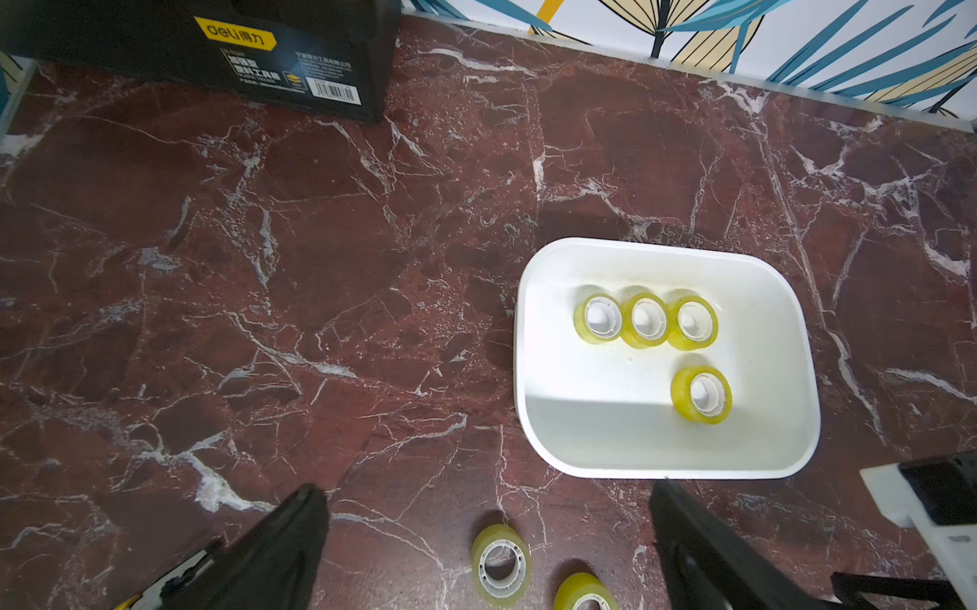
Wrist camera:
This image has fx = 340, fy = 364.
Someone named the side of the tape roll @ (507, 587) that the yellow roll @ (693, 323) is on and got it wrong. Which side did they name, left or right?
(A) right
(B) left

(B)

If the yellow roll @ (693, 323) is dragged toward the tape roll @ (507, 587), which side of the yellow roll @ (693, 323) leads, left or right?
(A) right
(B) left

(B)

